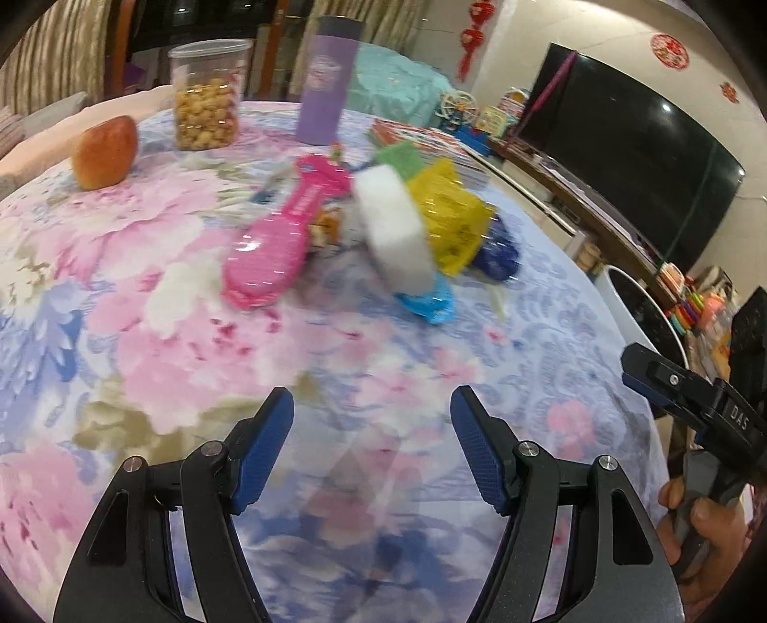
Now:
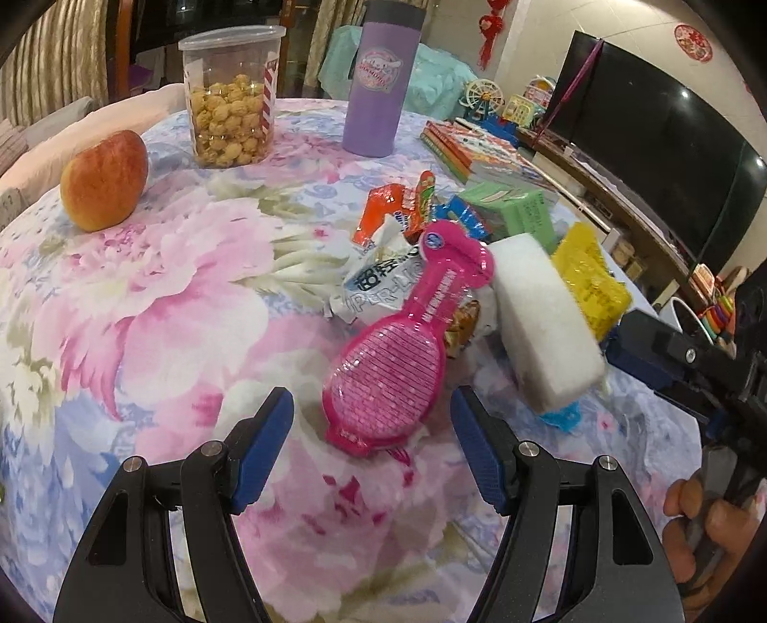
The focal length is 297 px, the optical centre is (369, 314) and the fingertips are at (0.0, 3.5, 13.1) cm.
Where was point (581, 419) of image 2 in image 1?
[459, 323]
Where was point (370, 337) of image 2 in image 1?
[256, 228]
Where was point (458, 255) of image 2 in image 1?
[324, 177]
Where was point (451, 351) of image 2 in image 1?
[318, 242]
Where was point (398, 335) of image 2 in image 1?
[273, 223]
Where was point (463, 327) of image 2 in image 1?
[328, 226]
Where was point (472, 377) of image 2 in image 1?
[344, 271]
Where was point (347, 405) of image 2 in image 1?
[236, 270]
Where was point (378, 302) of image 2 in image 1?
[268, 208]
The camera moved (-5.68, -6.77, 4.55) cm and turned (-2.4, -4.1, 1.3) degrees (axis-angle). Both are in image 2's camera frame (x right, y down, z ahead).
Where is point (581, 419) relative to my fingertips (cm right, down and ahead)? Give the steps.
In image 1: (459, 323)
Lens distortion: too large to triangulate
Depth: about 14.0 cm
Right of the camera: about 13.2 cm
Down from the camera: about 6.5 cm
Offset = (right, down, depth) - fingertips = (13.2, 6.5, 14.0) - (0.0, 3.5, 13.1) = (13.2, 3.0, 0.9) cm
Would the fingertips close on that exact spot? no
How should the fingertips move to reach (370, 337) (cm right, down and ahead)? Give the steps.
In image 1: (256, 228)
Lens distortion: too large to triangulate
Depth: about 11.7 cm
Right of the camera = (x - centre x) * depth / focal length = (370 - 369) * 11.7 / 297 = 0.0 cm
Down from the camera = (y - centre y) * depth / focal length = (337 - 314) * 11.7 / 297 = 0.9 cm
Offset = (right, down, depth) - fingertips = (0.0, 0.9, 11.7) - (0.0, 3.5, 13.1) = (0.0, -2.6, -1.4) cm
Would the fingertips close on that exact spot? no
